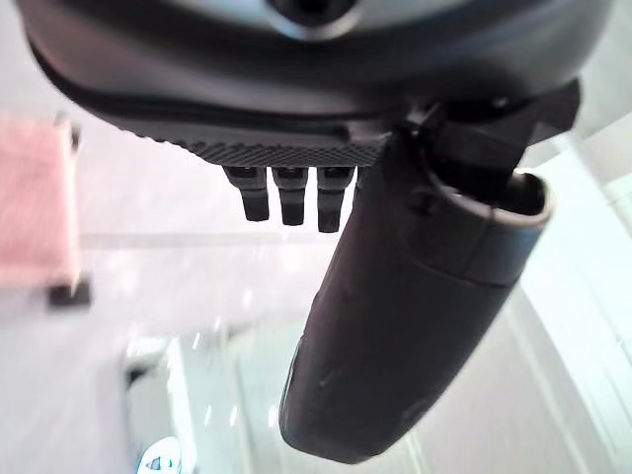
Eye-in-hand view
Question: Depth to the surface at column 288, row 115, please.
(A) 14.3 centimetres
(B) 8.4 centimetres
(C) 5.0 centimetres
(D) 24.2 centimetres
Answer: C

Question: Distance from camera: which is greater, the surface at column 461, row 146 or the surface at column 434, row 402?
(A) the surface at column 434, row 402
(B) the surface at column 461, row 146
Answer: A

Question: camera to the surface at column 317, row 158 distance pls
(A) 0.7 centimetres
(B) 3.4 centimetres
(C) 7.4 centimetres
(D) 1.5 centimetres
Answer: C

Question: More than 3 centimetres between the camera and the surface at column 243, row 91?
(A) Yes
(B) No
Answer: A

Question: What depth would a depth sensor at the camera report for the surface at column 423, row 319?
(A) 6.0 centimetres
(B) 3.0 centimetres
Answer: A

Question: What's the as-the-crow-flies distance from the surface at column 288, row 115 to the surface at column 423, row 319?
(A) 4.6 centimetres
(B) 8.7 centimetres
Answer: A

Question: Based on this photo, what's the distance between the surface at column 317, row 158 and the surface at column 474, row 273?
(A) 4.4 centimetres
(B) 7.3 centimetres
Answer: A

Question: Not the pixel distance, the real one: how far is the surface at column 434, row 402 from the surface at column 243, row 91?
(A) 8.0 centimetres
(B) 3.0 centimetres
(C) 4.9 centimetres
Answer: A

